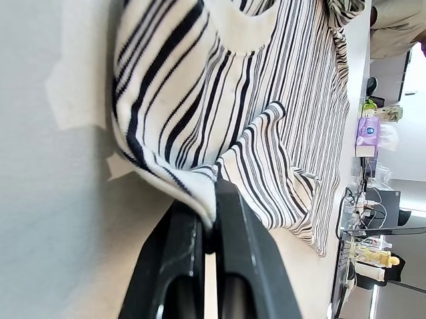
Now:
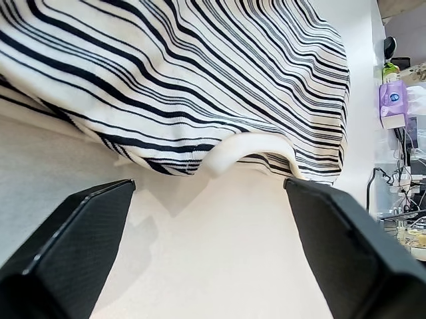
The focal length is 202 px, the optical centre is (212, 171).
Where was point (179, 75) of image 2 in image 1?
moved
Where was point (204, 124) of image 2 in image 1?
moved
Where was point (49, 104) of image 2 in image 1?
moved
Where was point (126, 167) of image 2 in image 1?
moved
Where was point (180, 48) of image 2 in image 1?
moved
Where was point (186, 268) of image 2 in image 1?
hidden
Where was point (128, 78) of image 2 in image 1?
moved
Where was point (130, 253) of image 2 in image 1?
hidden
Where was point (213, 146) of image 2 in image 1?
moved
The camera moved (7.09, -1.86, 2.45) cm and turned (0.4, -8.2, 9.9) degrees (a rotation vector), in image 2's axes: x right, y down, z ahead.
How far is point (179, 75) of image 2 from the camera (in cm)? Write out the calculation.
In image 1: it moved, so can't triangulate
Depth by eye ≈ 11.7 cm
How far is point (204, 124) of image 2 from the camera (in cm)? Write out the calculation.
In image 1: it moved, so can't triangulate
Depth by eye ≈ 12.5 cm
